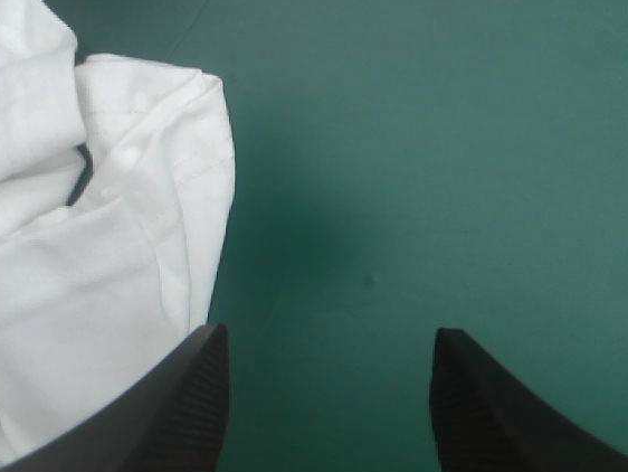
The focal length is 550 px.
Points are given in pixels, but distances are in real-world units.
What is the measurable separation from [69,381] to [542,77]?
198 mm

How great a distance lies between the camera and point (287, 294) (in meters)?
0.203

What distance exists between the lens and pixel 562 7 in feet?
0.649

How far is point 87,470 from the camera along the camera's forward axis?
6.9 centimetres

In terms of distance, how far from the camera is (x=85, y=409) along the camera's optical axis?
0.194 meters

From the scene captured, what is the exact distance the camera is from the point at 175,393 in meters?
0.090

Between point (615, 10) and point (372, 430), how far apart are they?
181 mm

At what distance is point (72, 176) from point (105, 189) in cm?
1.6

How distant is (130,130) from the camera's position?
0.602 feet

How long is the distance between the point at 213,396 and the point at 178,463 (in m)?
0.021

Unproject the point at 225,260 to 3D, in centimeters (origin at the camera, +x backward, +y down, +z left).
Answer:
(-19.9, 0.9, 3.2)

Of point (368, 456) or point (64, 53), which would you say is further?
point (368, 456)

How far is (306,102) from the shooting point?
0.193m

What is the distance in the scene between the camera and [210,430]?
10.8cm

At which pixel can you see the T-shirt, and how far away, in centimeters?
[68,235], 18.2 centimeters

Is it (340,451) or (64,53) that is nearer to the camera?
(64,53)

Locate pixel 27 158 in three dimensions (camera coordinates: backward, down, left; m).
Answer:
(-0.180, -0.025, 0.092)
